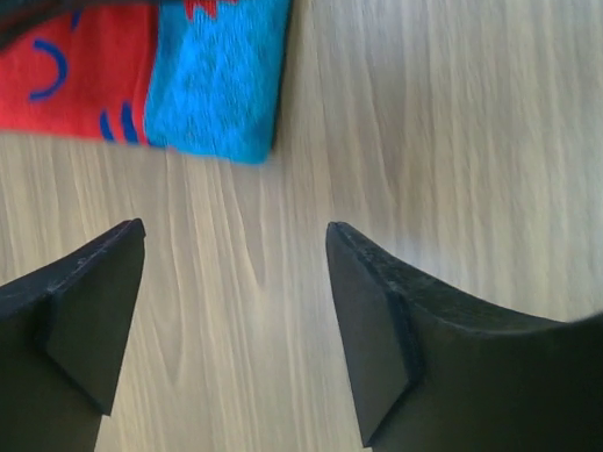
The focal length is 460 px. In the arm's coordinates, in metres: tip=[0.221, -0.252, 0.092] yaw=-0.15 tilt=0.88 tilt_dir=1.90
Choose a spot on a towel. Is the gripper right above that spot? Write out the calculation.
Towel: at (182, 74)
Spot straight below the gripper: (319, 194)
Gap right in the picture ≈ -0.054 m
Gap up in the picture ≈ 0.056 m
Picture right, in the arm's axes = (cos(yaw), sin(yaw)) = (cos(-0.15), sin(-0.15)) = (0.989, -0.149)
Picture up, in the arm's axes = (-sin(yaw), cos(yaw)) = (0.149, 0.989)
Move = gap right × picture right + gap up × picture up = -0.054 × (0.989, -0.149) + 0.056 × (0.149, 0.989) = (-0.045, 0.063) m
Target = tip + move = (0.221, -0.252) + (-0.045, 0.063) = (0.176, -0.189) m
Length of the move = √((-0.045)² + 0.063²) = 0.077 m
Lined up (within 0.02 m)? 0.077 ≥ 0.02, so no
